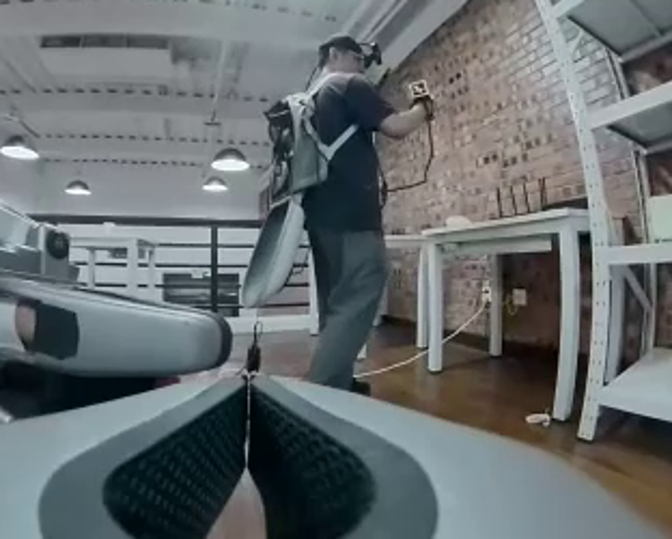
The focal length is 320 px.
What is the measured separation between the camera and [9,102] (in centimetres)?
238.2

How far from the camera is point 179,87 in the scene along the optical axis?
10.242 feet

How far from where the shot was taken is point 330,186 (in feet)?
3.51

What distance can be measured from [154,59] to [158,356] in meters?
3.41

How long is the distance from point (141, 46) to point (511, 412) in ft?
12.27

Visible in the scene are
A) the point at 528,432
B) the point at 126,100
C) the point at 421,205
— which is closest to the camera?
the point at 528,432

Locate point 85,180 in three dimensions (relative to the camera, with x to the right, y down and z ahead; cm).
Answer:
(-353.1, -122.0, 362.0)

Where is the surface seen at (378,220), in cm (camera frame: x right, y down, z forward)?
(14.7, -16.5, 113.0)

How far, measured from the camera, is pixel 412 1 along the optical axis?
218.8 cm

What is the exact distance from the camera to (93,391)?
0.12m

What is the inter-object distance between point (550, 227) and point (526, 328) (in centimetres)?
83.0

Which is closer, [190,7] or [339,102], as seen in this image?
[339,102]

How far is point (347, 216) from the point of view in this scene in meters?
1.08

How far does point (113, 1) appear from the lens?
1708mm

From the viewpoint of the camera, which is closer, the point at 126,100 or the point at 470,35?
the point at 470,35

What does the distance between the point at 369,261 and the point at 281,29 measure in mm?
2447

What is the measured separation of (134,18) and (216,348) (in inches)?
121.71

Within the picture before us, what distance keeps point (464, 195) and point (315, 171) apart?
141.0 centimetres

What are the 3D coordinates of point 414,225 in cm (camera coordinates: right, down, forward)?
(62.0, -33.6, 257.3)

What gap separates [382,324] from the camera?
2.90 meters

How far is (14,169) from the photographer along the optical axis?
3168 mm

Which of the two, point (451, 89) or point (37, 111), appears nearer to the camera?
point (451, 89)

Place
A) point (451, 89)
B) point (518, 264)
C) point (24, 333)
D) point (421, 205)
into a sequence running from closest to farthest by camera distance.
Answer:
1. point (24, 333)
2. point (518, 264)
3. point (451, 89)
4. point (421, 205)
